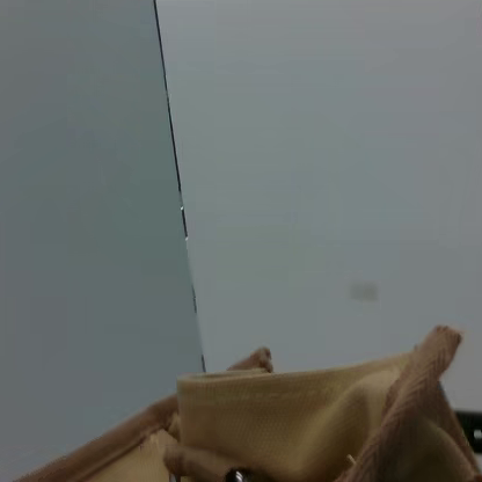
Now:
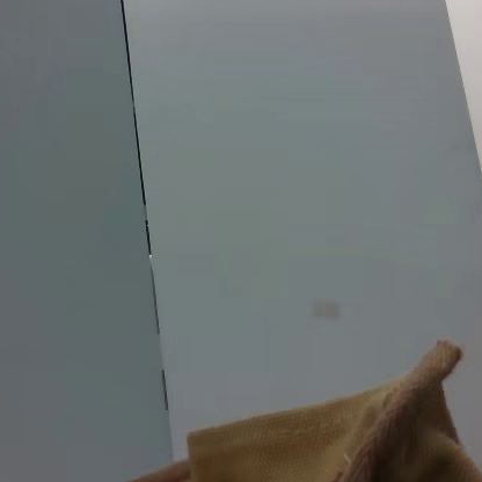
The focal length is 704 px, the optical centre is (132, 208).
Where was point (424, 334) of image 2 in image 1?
[459, 311]
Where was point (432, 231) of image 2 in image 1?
[466, 209]
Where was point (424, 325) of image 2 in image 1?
[459, 302]
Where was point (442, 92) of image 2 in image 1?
[473, 70]
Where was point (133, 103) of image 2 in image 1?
[166, 91]
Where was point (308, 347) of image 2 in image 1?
[344, 326]
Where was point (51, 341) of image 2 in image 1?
[94, 324]
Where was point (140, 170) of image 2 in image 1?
[175, 157]
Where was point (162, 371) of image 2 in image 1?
[201, 351]
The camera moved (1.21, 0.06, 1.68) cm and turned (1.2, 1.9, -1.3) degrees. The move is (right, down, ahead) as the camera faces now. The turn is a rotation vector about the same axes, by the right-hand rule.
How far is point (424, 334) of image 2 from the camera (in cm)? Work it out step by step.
Match in image 1: (459, 311)
Lens distortion: small
Without the rotation = (459, 311) rotated by (-1.2, -1.9, 1.3) degrees = (430, 332)
Disparity in x = 430 - 424 = 6 px, too small to triangulate
Estimated depth ~ 68.4 cm
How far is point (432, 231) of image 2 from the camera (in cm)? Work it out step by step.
Match in image 1: (466, 209)
Lens distortion: small
Without the rotation = (466, 209) rotated by (-1.2, -1.9, 1.3) degrees = (438, 231)
Disparity in x = 438 - 432 = 6 px, too small to triangulate
Estimated depth ~ 70.6 cm
